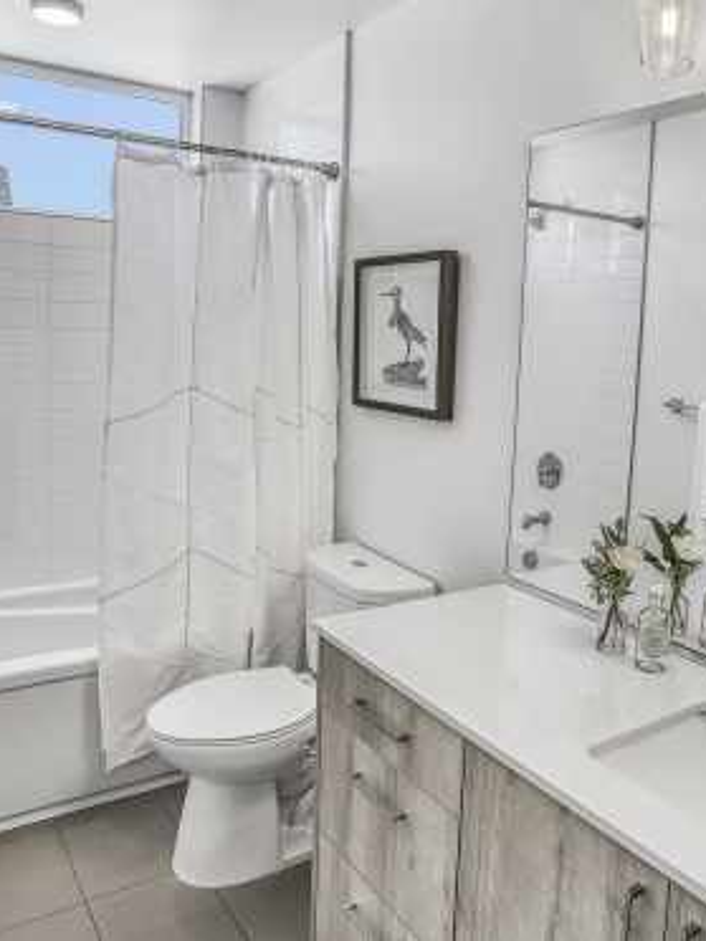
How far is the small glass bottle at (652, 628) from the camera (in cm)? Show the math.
Edges: (657, 584), (650, 672)
Physical span ≈ 17.1 cm
Span in the image = √((657 - 650)² + (672 - 584)²) = 88 px
Focal length ≈ 850 px
Distance from the camera = focal length × physical span / span in the image = 850 × 17.1 / 88 = 165.2 cm
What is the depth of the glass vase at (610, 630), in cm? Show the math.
Edges: (615, 601), (609, 652)
Physical span ≈ 10.4 cm
Span in the image = √((615 - 609)² + (652 - 601)²) = 51 px
Distance from the camera = focal length × physical span / span in the image = 850 × 10.4 / 51 = 173.3 cm
